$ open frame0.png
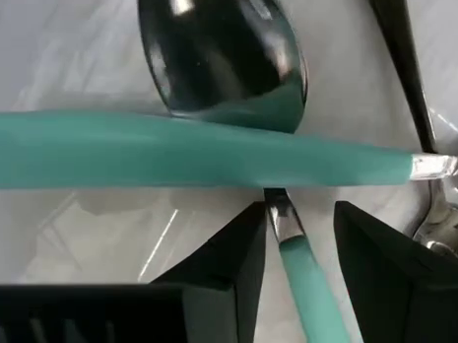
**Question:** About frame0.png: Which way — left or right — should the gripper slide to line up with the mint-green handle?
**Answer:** left

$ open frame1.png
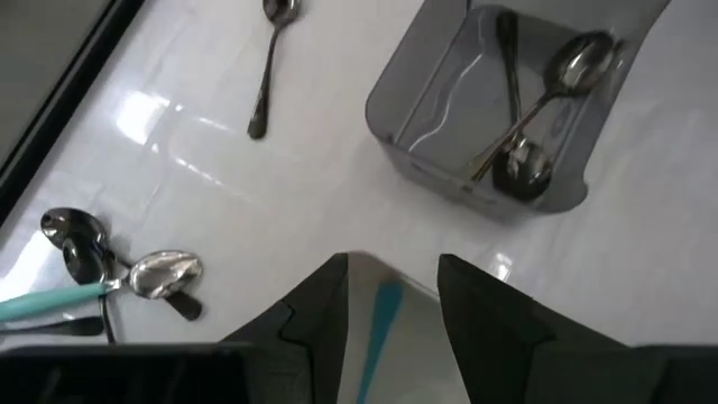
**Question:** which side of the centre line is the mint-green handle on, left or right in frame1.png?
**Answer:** left

